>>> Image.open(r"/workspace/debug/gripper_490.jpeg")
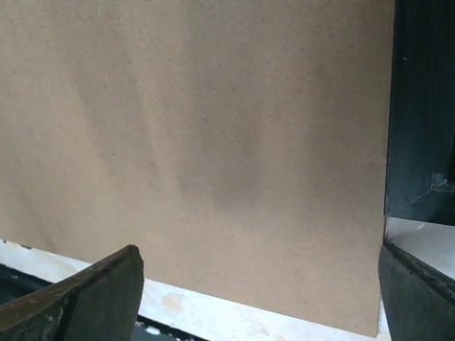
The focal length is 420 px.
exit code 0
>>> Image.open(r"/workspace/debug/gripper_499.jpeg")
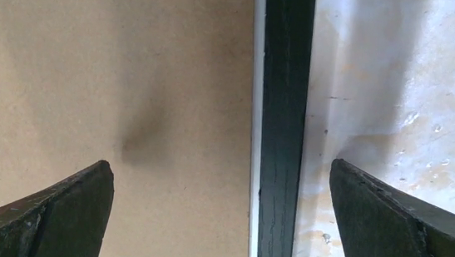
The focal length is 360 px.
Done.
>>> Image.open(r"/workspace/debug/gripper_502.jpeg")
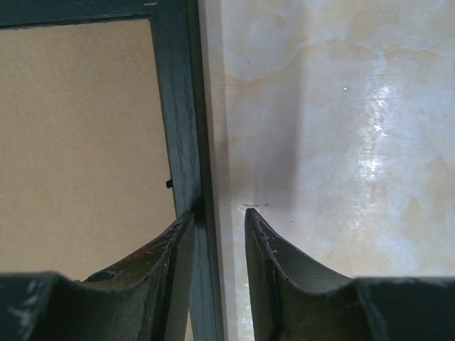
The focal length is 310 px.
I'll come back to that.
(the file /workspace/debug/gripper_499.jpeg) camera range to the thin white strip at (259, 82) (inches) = 5.3
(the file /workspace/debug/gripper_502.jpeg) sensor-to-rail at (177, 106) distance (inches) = 5.5
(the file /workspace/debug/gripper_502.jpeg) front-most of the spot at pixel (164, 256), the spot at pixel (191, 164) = spot at pixel (164, 256)
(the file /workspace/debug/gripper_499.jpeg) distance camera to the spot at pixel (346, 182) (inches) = 5.1
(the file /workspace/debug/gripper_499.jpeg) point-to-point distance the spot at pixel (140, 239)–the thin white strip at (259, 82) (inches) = 4.1
